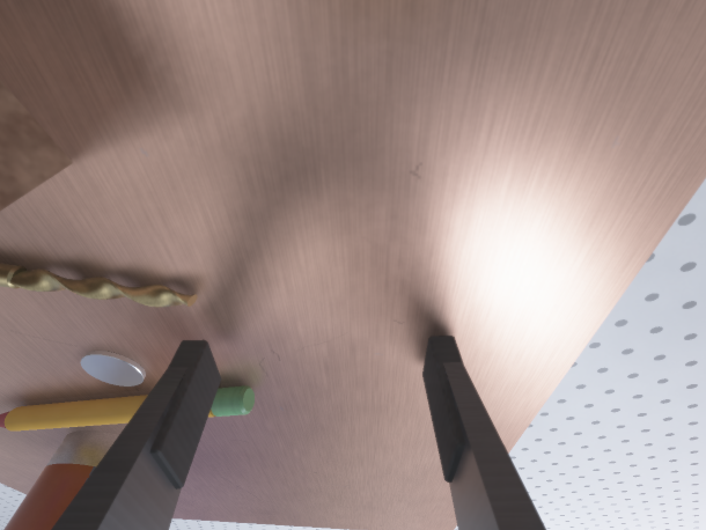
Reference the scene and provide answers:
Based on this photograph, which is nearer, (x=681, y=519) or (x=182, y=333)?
(x=182, y=333)

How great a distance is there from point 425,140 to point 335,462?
0.18 metres

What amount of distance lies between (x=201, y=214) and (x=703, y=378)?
0.547ft

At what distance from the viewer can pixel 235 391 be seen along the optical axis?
5.10 inches

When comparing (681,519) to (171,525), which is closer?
(681,519)

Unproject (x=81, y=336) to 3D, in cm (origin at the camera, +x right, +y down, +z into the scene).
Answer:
(-9.3, 2.4, 11.8)

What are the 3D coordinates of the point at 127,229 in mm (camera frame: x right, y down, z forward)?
(-56, -9, 85)

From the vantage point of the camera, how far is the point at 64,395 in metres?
0.15

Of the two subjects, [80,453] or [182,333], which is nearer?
[182,333]

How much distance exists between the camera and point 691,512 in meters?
0.21

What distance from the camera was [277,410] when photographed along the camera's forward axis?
14.8 centimetres

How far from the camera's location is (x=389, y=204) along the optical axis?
0.248 ft

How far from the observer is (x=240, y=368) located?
0.13 m

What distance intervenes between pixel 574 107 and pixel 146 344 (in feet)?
0.45

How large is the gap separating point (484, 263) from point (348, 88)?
52 millimetres

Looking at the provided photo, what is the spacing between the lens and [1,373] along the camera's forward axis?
0.460 ft

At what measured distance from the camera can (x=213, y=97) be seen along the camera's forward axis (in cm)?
6.3

